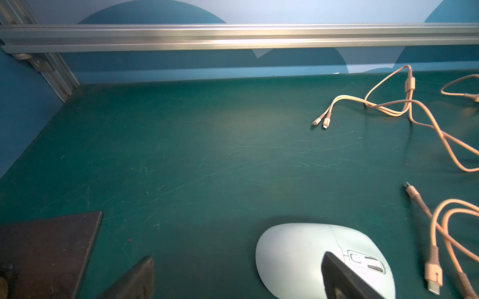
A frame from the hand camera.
find the forward offset of the pale blue mouse at pixel (x=310, y=256) from the fingertips along the gripper's axis
Measure in cm.
Around 2.5 centimeters forward.
What lateral offset do the fingertips have to make up to be aligned with the pale blue mouse at pixel (x=310, y=256) in cm?
Roughly 5.9 centimeters to the right.
